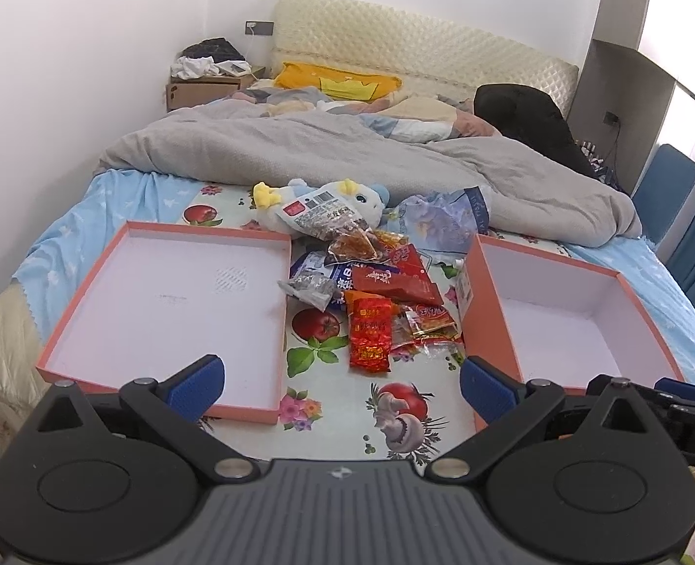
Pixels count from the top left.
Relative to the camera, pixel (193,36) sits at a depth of 1.663m.
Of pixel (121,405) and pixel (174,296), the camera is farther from pixel (174,296).
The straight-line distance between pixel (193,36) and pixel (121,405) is 2.324m.
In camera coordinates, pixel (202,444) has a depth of 0.066m.
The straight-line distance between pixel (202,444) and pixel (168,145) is 0.886m.
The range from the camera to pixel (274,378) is 0.445m.
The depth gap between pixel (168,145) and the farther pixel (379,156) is 0.129m.
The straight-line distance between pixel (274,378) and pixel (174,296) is 0.209m.
